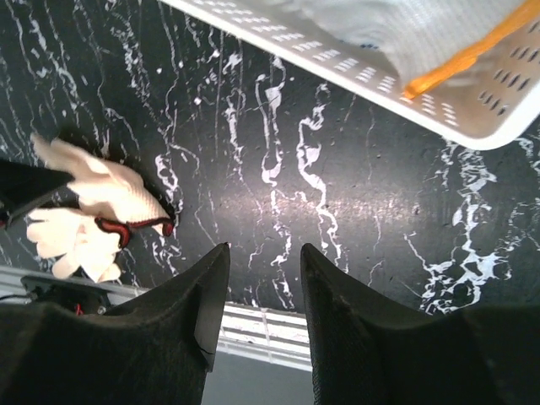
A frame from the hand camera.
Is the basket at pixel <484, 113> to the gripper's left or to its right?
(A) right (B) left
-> (A)
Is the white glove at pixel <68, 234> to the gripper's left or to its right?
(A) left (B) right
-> (A)
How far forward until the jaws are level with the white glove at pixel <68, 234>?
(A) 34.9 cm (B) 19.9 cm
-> (B)
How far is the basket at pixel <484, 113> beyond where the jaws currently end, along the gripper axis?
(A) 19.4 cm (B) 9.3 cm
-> (B)
